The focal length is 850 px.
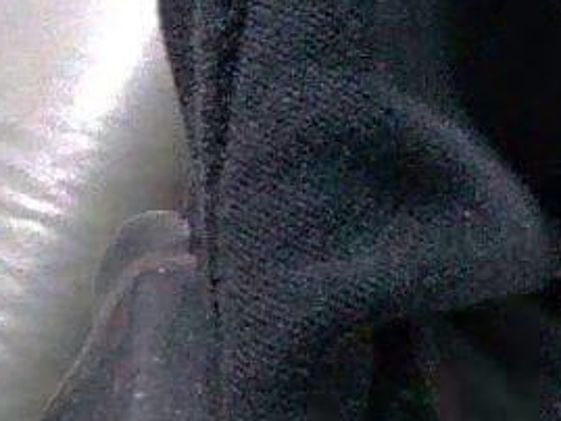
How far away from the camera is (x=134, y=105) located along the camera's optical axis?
522mm

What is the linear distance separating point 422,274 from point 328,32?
0.72 inches

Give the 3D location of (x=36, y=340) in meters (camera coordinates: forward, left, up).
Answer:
(0.480, 0.142, -0.076)

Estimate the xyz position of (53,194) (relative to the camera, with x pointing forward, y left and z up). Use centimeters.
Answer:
(49.8, 13.8, 0.9)

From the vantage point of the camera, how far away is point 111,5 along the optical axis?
1.789 feet

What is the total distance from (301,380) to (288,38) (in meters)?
0.023

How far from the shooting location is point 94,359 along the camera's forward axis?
6.8 cm

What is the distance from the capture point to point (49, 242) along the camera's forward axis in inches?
19.30

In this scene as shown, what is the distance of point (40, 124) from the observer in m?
0.515

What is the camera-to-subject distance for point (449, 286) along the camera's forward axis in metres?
0.063

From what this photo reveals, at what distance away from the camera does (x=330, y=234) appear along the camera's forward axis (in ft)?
0.191

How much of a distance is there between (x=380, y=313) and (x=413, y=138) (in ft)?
0.041

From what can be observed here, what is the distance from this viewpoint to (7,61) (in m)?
0.553

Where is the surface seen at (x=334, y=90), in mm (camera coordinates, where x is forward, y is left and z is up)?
(58, -4, 8)

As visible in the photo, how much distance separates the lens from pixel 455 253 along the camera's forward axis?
6.3 centimetres
